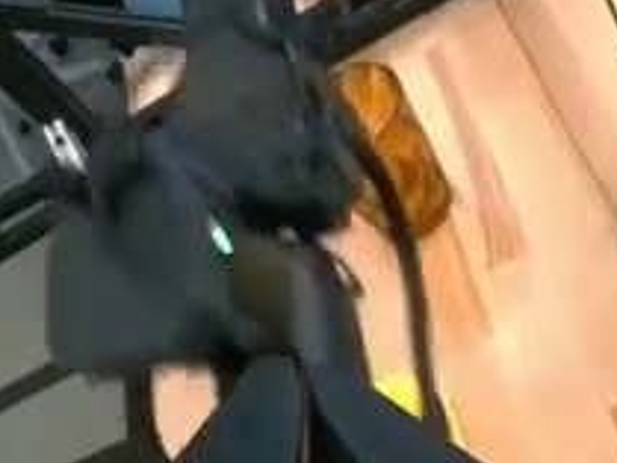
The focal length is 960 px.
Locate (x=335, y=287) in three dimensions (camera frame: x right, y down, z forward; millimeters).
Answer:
(9, 20, 350)

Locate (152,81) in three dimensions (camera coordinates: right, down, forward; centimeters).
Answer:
(-16.6, -15.8, 99.8)

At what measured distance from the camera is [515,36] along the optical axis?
2.553 feet

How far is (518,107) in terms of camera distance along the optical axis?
28.87 inches

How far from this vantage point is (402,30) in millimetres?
853

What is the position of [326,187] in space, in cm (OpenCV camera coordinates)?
(0.6, -1.6, 35.4)

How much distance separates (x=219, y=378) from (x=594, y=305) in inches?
14.34

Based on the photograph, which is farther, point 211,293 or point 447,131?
point 447,131

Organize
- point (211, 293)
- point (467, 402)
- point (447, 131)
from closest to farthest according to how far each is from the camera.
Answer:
point (211, 293) < point (467, 402) < point (447, 131)

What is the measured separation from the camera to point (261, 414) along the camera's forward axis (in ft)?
0.290

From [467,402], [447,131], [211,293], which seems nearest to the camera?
[211,293]

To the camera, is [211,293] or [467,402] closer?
[211,293]

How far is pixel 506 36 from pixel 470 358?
28.6 centimetres

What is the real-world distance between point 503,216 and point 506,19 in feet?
0.648

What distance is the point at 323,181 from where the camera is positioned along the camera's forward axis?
354mm

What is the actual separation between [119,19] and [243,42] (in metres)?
0.449

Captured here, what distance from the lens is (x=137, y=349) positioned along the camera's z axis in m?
0.279

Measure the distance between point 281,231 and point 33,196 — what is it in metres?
0.685

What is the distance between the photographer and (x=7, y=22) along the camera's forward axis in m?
0.783

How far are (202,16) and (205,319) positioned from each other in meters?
0.170

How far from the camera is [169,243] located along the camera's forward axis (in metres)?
0.286

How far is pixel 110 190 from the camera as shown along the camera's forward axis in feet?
0.984
